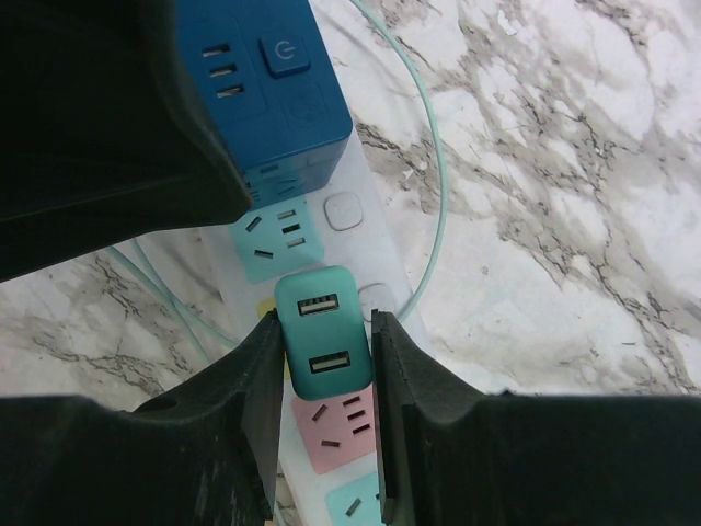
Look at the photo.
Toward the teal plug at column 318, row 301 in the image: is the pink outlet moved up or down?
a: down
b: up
b
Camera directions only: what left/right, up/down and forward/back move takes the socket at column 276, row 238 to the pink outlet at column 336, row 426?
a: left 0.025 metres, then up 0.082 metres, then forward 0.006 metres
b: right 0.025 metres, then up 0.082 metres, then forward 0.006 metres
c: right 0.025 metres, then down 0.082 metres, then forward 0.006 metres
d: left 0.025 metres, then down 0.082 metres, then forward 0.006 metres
c
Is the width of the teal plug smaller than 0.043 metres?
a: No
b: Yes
b
